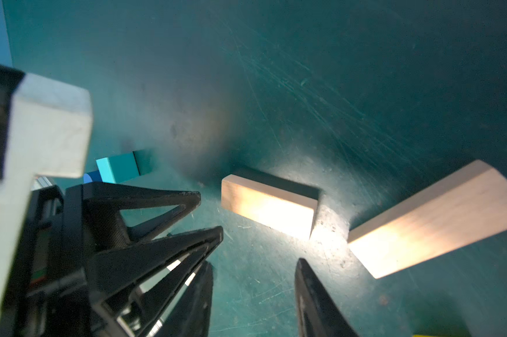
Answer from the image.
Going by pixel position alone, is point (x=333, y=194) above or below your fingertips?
above
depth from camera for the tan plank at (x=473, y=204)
around 90 mm
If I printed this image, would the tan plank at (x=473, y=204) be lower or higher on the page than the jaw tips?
higher
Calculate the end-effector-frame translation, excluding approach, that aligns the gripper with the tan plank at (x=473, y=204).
105 mm to the right, 29 mm up
